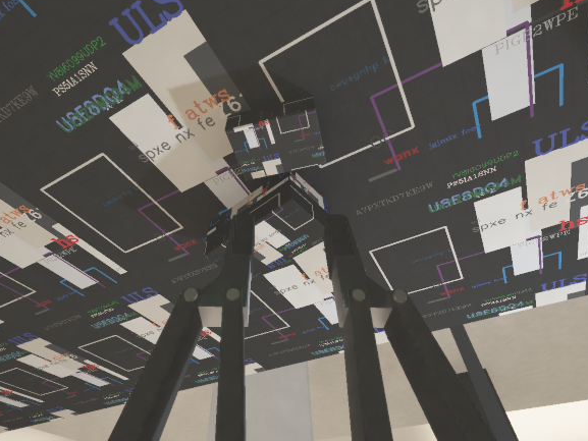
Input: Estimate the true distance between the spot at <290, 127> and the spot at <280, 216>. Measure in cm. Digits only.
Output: 6.3
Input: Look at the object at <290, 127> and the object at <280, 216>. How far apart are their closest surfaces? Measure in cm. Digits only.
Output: 0.9
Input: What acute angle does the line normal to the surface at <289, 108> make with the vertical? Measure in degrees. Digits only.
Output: 90
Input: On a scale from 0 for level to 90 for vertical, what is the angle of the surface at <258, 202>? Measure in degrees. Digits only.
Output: 90
